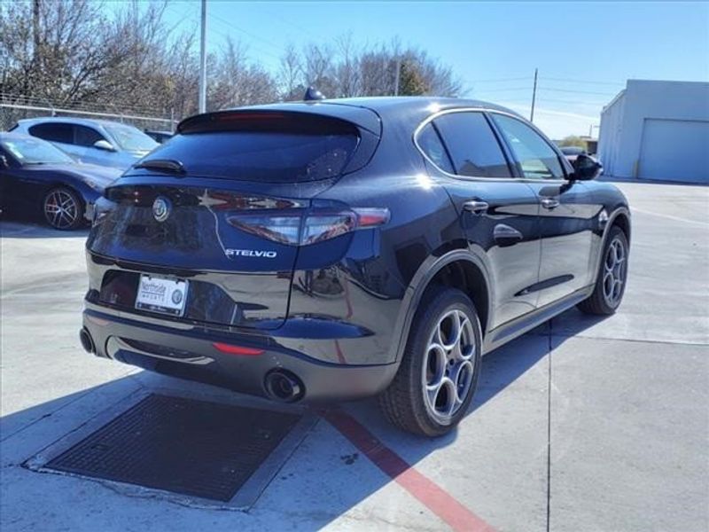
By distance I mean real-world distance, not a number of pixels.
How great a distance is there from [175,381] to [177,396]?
25cm

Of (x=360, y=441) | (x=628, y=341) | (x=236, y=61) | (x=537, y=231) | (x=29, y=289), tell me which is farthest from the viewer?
(x=236, y=61)

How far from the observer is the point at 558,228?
464 cm

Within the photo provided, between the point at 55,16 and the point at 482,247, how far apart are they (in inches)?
938

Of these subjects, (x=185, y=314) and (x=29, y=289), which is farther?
(x=29, y=289)

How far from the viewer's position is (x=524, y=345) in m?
5.12

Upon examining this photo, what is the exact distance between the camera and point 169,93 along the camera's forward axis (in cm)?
2844

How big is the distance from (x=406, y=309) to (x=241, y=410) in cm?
140

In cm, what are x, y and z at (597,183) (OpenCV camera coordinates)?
(201, -68, 559)

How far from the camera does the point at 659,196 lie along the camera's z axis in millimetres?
22984

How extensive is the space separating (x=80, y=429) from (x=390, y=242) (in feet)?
6.80

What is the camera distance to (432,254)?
328 centimetres

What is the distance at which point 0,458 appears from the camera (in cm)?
342

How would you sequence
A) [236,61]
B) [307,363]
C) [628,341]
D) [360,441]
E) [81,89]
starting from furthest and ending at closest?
[236,61]
[81,89]
[628,341]
[360,441]
[307,363]

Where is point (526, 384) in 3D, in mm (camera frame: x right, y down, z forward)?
(1101, 756, 4332)

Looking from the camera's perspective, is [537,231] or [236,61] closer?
[537,231]

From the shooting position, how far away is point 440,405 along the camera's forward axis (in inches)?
143

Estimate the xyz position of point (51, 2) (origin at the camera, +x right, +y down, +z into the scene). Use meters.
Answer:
(-10.15, -8.84, 22.75)

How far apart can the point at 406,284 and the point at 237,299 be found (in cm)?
77

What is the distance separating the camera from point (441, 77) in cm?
5462

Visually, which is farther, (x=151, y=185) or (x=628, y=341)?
(x=628, y=341)

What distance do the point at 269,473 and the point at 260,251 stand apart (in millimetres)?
1103

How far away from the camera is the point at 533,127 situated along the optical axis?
4941 millimetres
